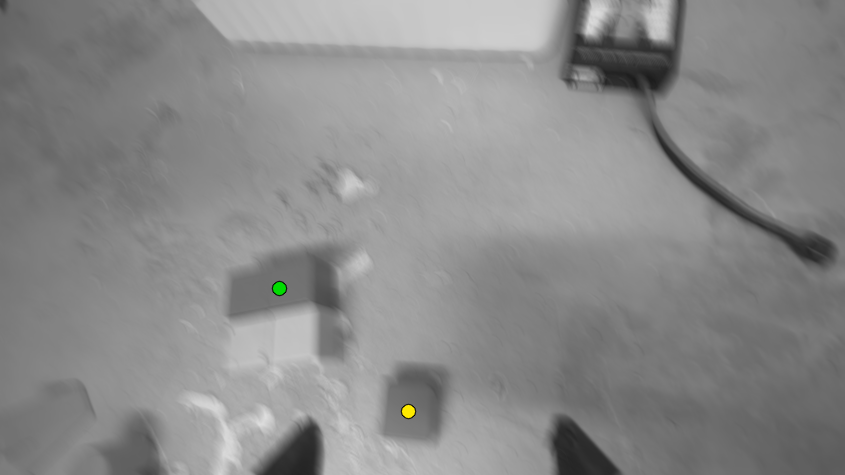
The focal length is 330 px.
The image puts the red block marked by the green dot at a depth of 21 cm.
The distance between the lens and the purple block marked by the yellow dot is 19 cm.
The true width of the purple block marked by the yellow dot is 3 cm.
